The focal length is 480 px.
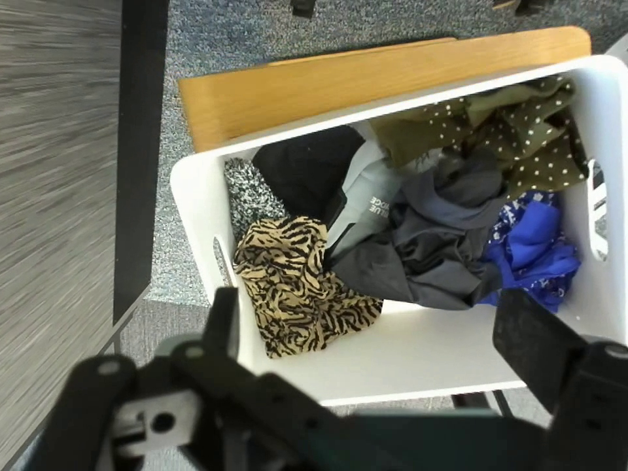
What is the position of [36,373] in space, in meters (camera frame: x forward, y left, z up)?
(0.890, 0.536, -0.268)

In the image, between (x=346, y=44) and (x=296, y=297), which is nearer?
(x=296, y=297)

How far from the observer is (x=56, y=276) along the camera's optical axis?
89.6 centimetres

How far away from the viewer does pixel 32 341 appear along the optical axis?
0.855 m

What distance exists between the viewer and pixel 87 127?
2.949 feet

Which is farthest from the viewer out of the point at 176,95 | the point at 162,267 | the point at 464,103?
the point at 162,267

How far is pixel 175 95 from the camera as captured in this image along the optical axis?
1.259m

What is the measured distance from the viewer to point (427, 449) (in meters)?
0.087

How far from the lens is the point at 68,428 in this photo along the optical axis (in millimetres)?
85

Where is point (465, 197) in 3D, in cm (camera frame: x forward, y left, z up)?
(45.2, -13.8, 3.4)

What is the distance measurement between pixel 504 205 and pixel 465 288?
3.97 inches

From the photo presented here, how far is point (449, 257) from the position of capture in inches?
18.65

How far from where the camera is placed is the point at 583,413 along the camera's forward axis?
0.091 m

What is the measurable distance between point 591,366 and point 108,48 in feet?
3.350

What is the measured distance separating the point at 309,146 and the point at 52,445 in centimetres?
47.5

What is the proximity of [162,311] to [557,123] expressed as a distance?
4.338 feet

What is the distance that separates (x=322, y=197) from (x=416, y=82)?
6.40 inches

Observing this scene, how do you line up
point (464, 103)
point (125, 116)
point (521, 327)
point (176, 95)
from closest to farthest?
point (521, 327) → point (464, 103) → point (125, 116) → point (176, 95)

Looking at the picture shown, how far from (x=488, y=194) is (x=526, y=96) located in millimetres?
90

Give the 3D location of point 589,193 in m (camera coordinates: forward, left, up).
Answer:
(0.469, -0.255, 0.039)

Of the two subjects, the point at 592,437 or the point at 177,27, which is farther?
the point at 177,27

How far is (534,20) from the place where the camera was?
1127 millimetres

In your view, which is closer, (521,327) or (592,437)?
(592,437)
